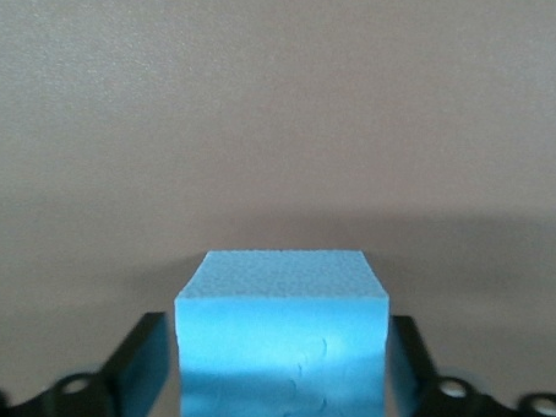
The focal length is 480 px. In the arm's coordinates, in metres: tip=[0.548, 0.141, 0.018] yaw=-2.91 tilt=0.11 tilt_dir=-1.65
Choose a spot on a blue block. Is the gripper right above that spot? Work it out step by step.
Blue block: pixel (282, 350)
Spot straight below the gripper: (281, 334)
Gap right in the image ≈ 0.001 m
Gap up in the image ≈ 0.010 m (measured parallel to the ground, though from here the point appears below the landing spot)
Image right, in the arm's axes = (cos(yaw), sin(yaw)) = (cos(-2.91), sin(-2.91)) = (-0.973, -0.230)
Image up, in the arm's axes = (-sin(yaw), cos(yaw)) = (0.230, -0.973)
Move = gap right × image right + gap up × image up = 0.001 × (-0.973, -0.230) + 0.010 × (0.230, -0.973) = (0.001, -0.010) m
Target = tip + move = (0.548, 0.141) + (0.001, -0.010) = (0.549, 0.131) m
Length of the move = √(0.001² + (-0.010)²) = 0.010 m
Lined up (within 0.02 m)? 0.010 < 0.02, so yes
